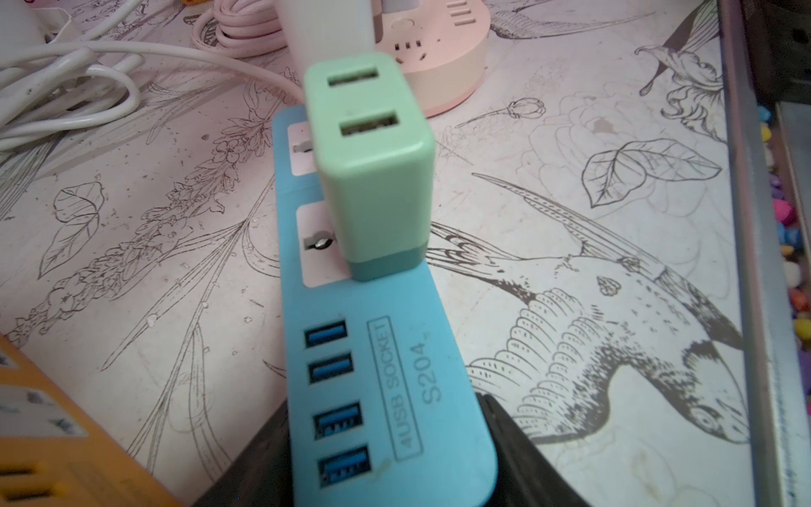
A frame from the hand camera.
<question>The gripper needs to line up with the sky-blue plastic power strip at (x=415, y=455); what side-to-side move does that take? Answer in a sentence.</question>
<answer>Measured sideways from the fingers, the position of the sky-blue plastic power strip at (x=415, y=455) is 0.5cm right.</answer>
